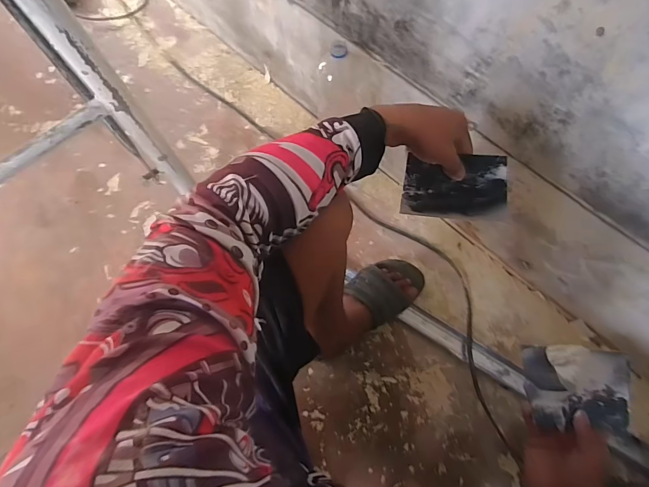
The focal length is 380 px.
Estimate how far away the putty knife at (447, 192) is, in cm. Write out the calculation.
Edge pixels: (402, 184), (507, 188)
Actual size across the line of sight ≈ 14.4 cm
Size in pixels = √((507 - 402)² + (188 - 184)²) = 105 px
Depth = focal length × actual size / size in pixels = 380 × 14.4 / 105 = 52.1 cm
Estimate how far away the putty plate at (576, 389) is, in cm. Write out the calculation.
Edge pixels: (523, 388), (630, 388)
Actual size across the line of sight ≈ 14.6 cm
Size in pixels = 630 - 523 = 107 px
Depth = focal length × actual size / size in pixels = 380 × 14.6 / 107 = 51.9 cm
